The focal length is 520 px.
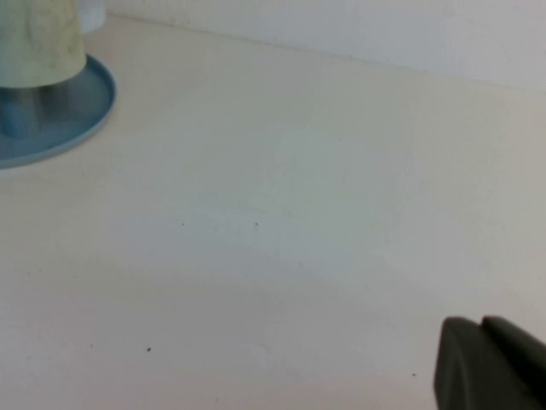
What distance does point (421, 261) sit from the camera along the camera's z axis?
34.2cm

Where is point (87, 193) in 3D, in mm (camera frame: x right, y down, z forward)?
(-121, -15, 341)

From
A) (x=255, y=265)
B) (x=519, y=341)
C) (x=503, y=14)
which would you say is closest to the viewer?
(x=519, y=341)

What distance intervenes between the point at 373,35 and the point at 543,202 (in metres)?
0.23

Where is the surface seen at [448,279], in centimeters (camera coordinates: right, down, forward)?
(11.3, 4.1, 33.4)

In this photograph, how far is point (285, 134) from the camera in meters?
0.43

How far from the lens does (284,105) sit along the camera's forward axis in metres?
0.46

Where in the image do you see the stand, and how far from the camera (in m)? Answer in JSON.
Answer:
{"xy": [60, 129], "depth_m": 0.380}

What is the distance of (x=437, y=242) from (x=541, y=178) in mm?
141

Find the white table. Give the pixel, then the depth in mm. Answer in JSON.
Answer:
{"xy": [281, 213], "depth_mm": 354}

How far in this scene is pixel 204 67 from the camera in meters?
0.48

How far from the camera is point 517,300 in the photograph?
33.0cm

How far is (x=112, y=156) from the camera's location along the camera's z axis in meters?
0.37

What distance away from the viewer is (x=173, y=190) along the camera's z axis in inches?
14.00

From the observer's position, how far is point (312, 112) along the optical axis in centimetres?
45.7

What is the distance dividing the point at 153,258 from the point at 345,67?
1.029ft

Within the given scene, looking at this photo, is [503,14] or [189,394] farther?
[503,14]

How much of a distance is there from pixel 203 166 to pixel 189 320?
0.14m

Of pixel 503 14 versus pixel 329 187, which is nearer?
pixel 329 187
